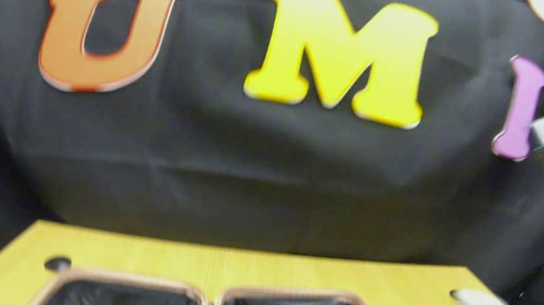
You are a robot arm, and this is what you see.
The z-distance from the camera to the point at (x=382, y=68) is 20 inches.
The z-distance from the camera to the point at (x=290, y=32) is 19 inches.
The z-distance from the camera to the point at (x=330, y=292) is 15 inches.
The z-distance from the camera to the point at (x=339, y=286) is 20 inches.
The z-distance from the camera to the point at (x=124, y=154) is 20 inches.
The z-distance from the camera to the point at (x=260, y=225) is 22 inches.
